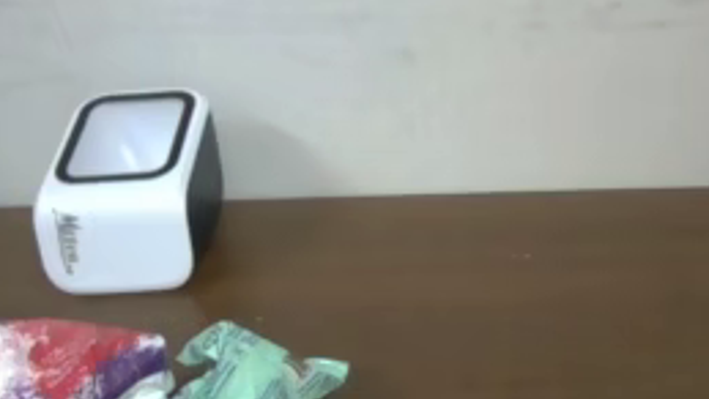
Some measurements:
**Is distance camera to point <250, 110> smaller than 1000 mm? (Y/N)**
Y

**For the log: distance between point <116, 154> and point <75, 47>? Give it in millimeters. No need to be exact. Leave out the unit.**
121

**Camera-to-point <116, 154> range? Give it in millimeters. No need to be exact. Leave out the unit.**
572

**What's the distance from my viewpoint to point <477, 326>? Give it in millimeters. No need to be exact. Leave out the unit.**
471

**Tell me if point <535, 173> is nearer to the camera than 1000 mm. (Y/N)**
Y

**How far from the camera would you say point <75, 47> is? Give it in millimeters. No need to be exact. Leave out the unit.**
655

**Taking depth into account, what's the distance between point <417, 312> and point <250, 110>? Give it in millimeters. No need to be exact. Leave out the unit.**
225

